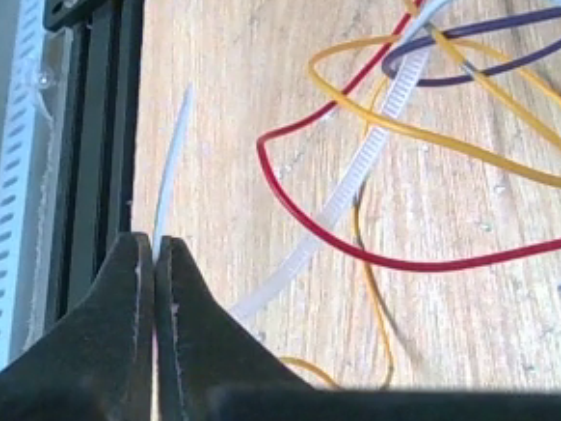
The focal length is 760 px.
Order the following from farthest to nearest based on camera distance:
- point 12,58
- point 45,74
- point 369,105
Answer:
point 12,58, point 45,74, point 369,105

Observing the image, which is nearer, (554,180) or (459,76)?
(554,180)

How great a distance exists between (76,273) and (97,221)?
27mm

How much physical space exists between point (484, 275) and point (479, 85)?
2.22 inches

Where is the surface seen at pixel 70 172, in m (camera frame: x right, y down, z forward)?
(-0.109, -0.019, 0.384)

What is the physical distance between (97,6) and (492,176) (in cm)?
26.5

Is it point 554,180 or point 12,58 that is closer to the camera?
point 554,180

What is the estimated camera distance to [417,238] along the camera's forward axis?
233 mm

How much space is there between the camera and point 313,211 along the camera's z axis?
26.3cm

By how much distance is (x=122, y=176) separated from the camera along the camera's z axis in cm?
34.8

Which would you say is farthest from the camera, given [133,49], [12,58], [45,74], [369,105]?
[12,58]

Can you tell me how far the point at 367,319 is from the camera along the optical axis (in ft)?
0.78

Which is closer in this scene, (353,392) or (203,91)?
(353,392)

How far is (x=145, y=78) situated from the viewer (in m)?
0.36

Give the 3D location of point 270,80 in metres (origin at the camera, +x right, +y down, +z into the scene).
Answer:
(-0.004, -0.051, 0.296)

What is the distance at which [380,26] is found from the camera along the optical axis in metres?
0.26

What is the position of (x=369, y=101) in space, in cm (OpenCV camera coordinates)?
(2.9, -3.7, 25.8)

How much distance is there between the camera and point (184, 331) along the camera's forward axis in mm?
94

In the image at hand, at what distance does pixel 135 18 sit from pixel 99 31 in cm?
2.9

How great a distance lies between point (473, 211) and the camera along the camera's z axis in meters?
0.22

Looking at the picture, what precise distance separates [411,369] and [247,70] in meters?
0.14

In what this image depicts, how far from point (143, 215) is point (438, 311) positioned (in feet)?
0.51

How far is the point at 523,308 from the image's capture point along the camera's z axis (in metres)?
0.20
